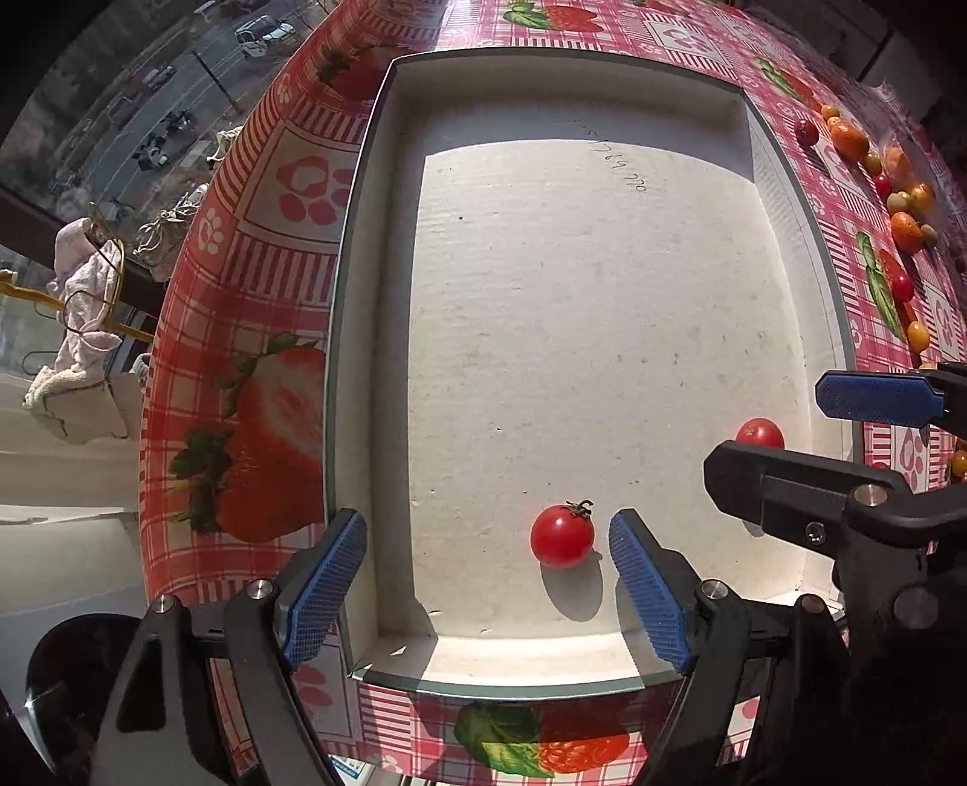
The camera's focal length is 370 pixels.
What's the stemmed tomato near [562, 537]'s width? Roughly 22 mm
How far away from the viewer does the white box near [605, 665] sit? Roughly 108 mm
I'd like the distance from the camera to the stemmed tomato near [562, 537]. Roughly 115 mm
